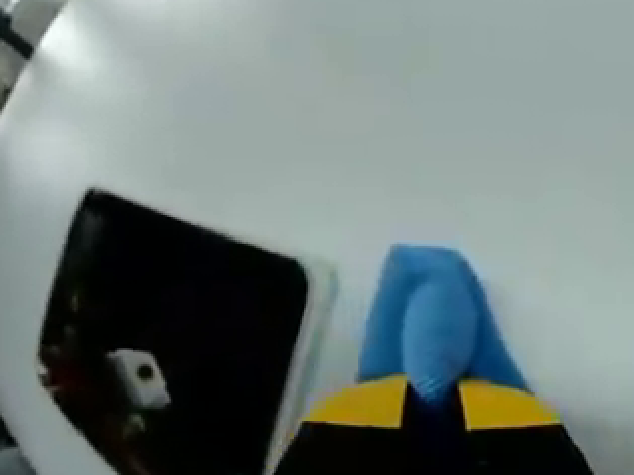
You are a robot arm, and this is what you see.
Straight-line distance, pixel (490, 343) to pixel (75, 198)? [millimeters] Roughly is fine. Return JSON.
Answer: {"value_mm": 331}
depth check: pixel (558, 196) beyond pixel (75, 198)? Return JSON.
Answer: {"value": false}
whats closer to the camera pixel (548, 125) or pixel (449, 377)
Return JSON.
Answer: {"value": "pixel (449, 377)"}
Is the camera more than 200 millimeters away from pixel (490, 343)? Return JSON.
Answer: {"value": false}
